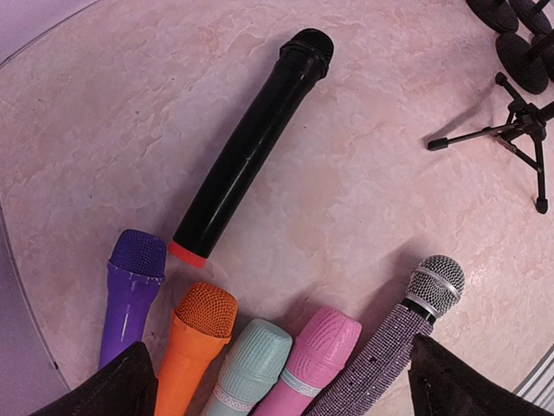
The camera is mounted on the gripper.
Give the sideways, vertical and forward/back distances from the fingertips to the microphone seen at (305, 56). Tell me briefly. Roughly 2.4 cm right, 9.9 cm up and 21.9 cm forward.
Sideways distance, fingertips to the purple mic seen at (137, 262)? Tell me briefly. Maybe 10.5 cm left.
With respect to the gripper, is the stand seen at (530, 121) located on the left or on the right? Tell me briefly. Right, judging by the image.
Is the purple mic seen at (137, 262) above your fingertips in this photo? Yes.
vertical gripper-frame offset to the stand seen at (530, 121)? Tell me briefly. Target offset 6.6 cm up.
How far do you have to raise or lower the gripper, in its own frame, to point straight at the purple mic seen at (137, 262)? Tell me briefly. Move 4.0 cm down.
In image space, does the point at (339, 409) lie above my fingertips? No.
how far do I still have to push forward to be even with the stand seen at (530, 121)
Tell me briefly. 17.9 cm forward.
